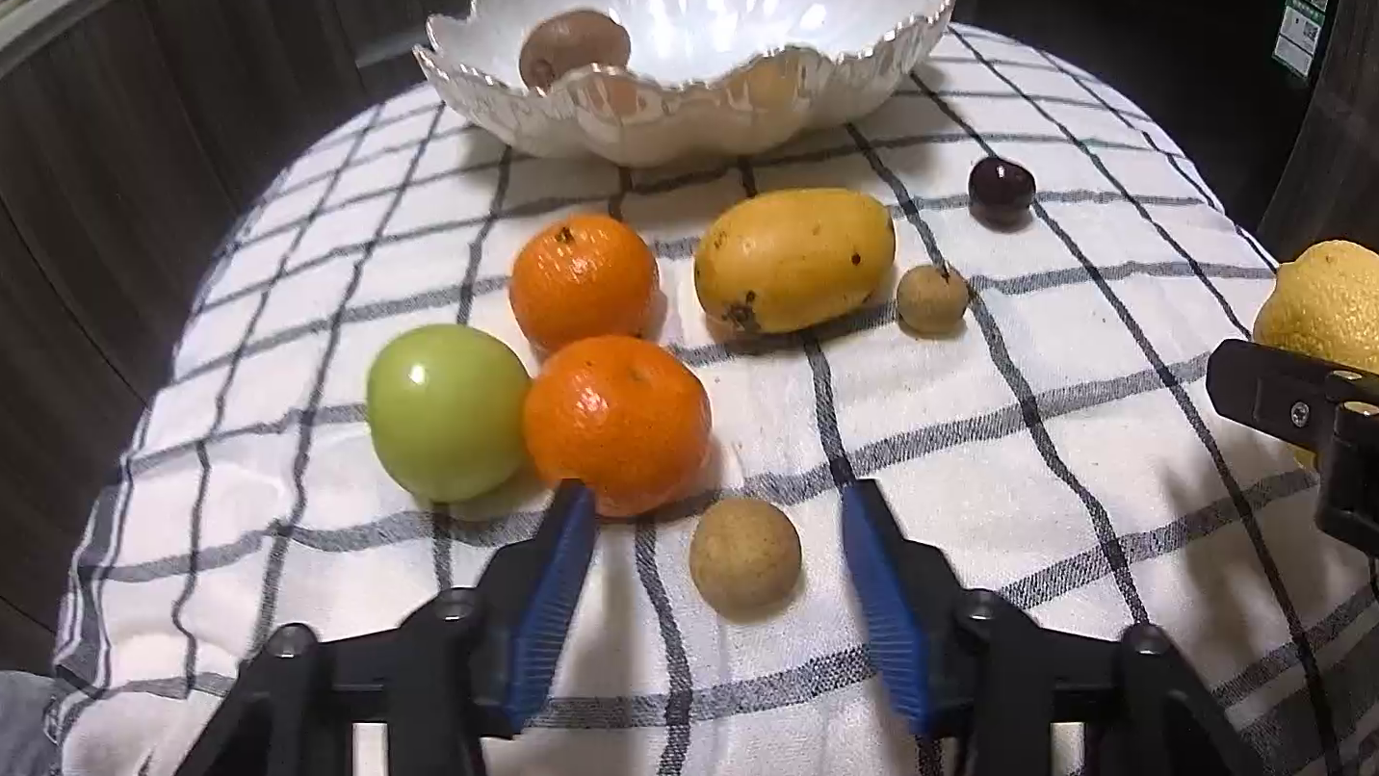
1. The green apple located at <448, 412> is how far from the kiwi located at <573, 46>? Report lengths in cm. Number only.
22.1
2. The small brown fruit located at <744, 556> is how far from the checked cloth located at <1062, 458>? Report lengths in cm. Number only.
9.9
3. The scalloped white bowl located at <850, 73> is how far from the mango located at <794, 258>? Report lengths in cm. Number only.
9.0
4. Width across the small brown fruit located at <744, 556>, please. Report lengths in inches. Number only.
1.0
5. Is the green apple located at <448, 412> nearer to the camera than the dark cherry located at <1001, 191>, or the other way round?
green apple
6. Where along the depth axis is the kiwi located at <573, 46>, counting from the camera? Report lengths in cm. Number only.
27.2
